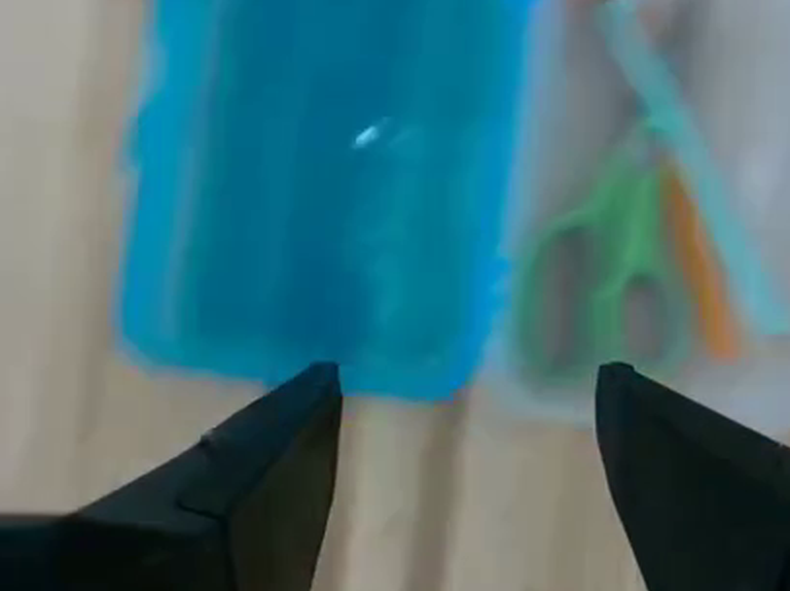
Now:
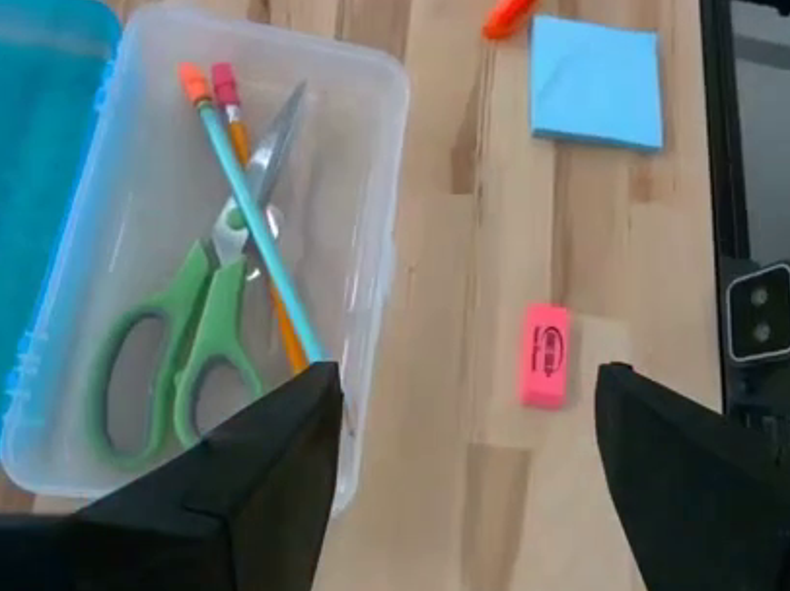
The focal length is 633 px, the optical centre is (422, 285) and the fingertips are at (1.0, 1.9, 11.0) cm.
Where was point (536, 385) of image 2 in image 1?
out of view
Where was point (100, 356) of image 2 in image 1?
[528, 276]
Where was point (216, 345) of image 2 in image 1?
[639, 262]
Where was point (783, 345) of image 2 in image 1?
out of view
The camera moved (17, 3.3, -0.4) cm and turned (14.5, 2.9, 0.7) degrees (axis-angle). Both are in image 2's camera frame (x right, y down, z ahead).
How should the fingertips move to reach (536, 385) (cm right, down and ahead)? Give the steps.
Same point in image 1: out of view, so can't triangulate
Estimated depth ≈ 30.3 cm
Right of the camera = (x - centre x) × depth / focal length = (536 - 422) × 30.3 / 633 = 5.5 cm
Down from the camera = (y - centre y) × depth / focal length = (385 - 285) × 30.3 / 633 = 4.8 cm
From the fingertips = (right, down, depth) - fingertips = (5.5, 4.8, 30.3) - (1.0, 1.9, 11.0) = (4.5, 2.9, 19.3) cm
If I closed now, would that point be between the fingertips? no
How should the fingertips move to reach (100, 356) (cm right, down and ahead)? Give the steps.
Same point in image 1: (528, 276)
Lens distortion: small
With the camera's turn undone = (528, 276) rotated by (-14.5, -2.9, -0.7) degrees = (499, 437)
Disparity in x = 499 - 100 = 399 px
Pixels from centre = 499 - 422 = 77 px
Depth = (focal length × move right - pixels from centre × move ahead) / disparity = (633 × 17 - 77 × (-0.4)) / 399 = (10761 - (-30.8)) / 399 = 10791.8 / 399 = 27.0 cm
Right of the camera = (x - centre x) × depth / focal length = (100 - 422) × 27.0 / 633 = -13.7 cm
Down from the camera = (y - centre y) × depth / focal length = (356 - 285) × 27.0 / 633 = 3.0 cm
From the fingertips = (right, down, depth) - fingertips = (-13.7, 3.0, 27.0) - (1.0, 1.9, 11.0) = (-14.7, 1.1, 16.0) cm
If I closed now, would that point be between the fingertips? no
